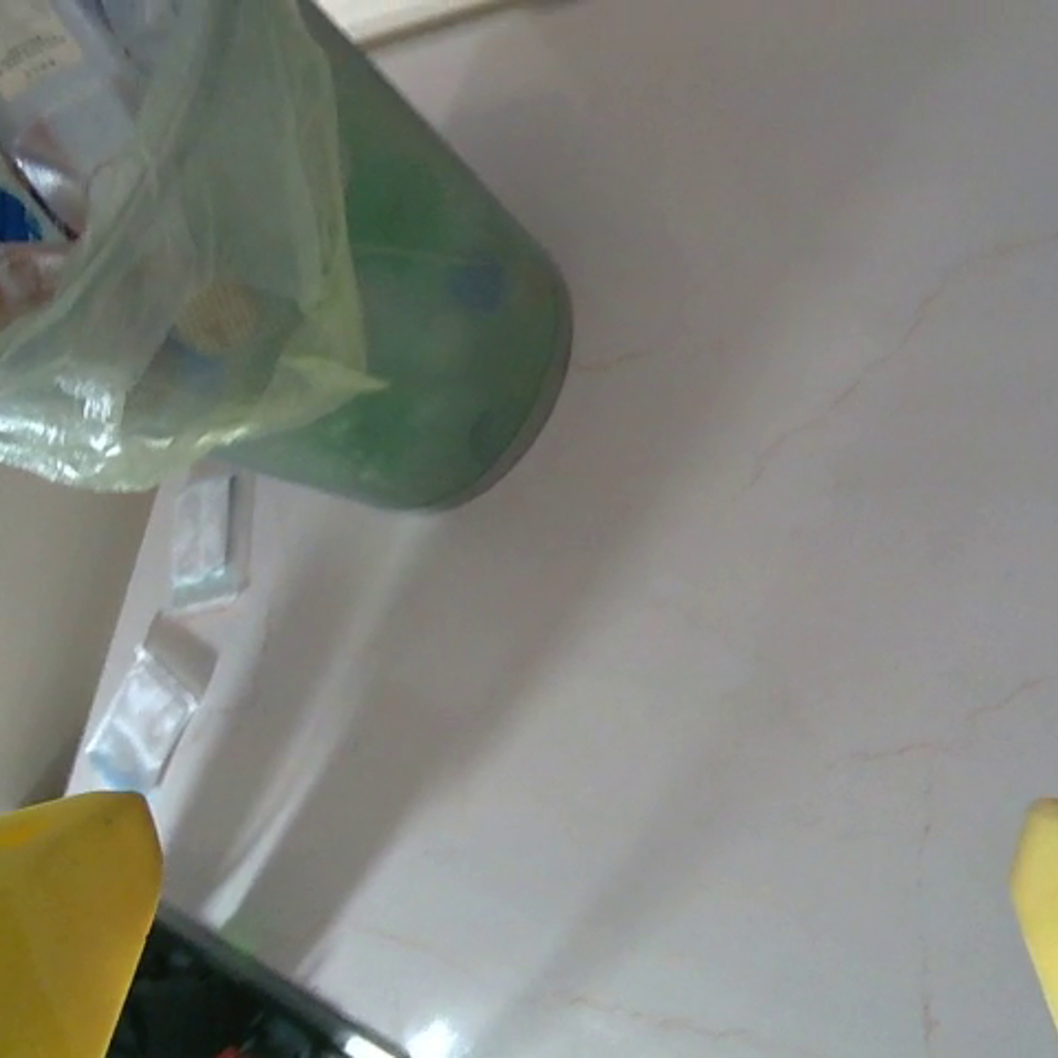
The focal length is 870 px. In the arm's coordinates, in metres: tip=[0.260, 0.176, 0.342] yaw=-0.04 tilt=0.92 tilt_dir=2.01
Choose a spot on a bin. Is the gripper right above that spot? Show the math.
Bin: pixel (424, 331)
Where the gripper would land: (982, 823)
Error right in the image ≈ -0.216 m
Error up in the image ≈ 0.235 m
Image right, in the arm's axes = (cos(yaw), sin(yaw)) = (cos(-0.04), sin(-0.04)) = (0.999, -0.040)
Image up, in the arm's axes = (-sin(yaw), cos(yaw)) = (0.040, 0.999)
Move = error right · image right + error up · image up = -0.216 · (0.999, -0.040) + 0.235 · (0.040, 0.999) = (-0.206, 0.243) m
Goal = tip + move = (0.260, 0.176) + (-0.206, 0.243) = (0.054, 0.419) m
Distance to move = √((-0.206)² + 0.243²) = 0.319 m
Lined up (within 0.02 m)? 0.319 ≥ 0.02, so no
